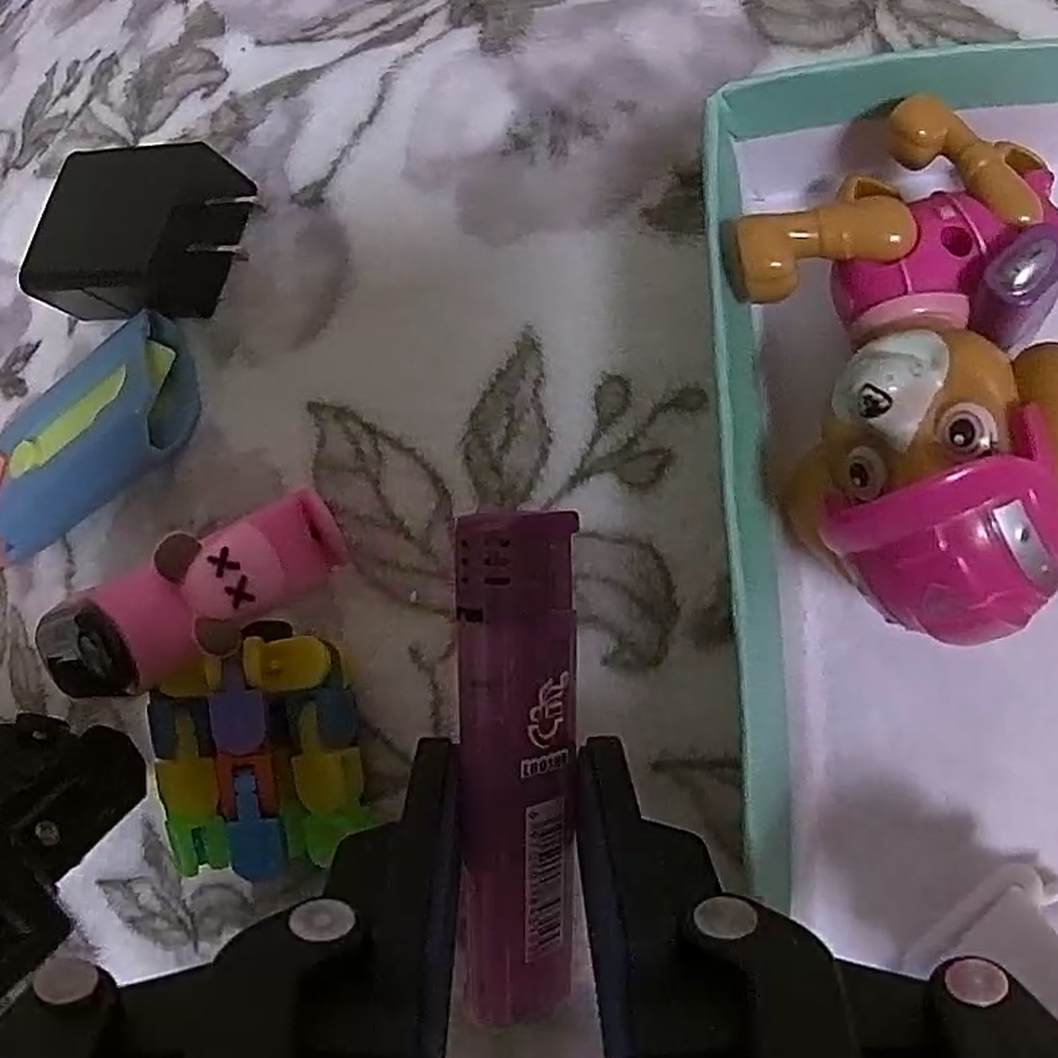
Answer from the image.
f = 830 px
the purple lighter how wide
approximately 1.5 cm

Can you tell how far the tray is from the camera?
approximately 10.4 cm

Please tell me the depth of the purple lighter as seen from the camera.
approximately 11.0 cm

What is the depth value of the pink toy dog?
approximately 8.8 cm

